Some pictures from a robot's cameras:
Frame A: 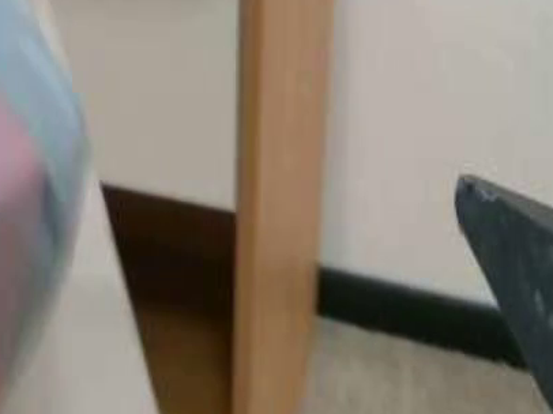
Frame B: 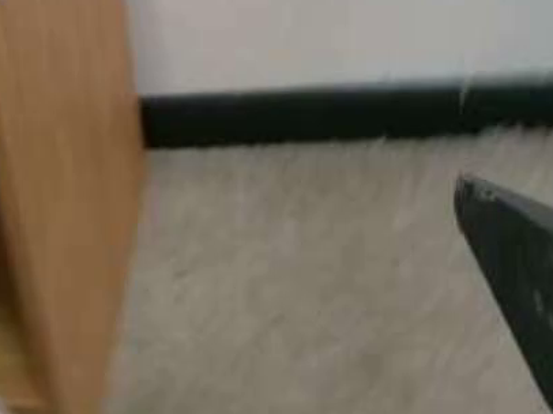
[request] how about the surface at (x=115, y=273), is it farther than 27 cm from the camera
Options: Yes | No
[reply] Yes
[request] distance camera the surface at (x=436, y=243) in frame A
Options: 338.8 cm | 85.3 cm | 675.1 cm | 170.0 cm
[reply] 85.3 cm
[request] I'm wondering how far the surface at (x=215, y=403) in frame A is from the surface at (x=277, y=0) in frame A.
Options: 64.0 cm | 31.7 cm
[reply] 31.7 cm
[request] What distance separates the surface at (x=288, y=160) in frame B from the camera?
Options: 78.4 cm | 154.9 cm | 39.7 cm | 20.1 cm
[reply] 78.4 cm
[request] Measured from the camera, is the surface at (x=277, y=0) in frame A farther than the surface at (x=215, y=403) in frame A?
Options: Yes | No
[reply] No
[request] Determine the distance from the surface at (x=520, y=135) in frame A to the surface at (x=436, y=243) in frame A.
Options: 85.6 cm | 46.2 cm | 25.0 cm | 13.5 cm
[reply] 13.5 cm
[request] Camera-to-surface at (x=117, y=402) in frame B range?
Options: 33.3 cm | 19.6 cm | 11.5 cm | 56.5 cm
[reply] 56.5 cm
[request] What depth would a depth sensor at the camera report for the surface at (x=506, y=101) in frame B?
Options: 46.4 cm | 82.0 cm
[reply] 82.0 cm
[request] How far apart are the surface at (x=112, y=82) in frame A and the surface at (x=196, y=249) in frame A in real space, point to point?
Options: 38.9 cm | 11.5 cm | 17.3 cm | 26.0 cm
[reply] 38.9 cm
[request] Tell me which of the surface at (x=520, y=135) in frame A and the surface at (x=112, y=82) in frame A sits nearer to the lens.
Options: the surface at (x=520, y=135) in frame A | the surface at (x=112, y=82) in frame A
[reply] the surface at (x=112, y=82) in frame A
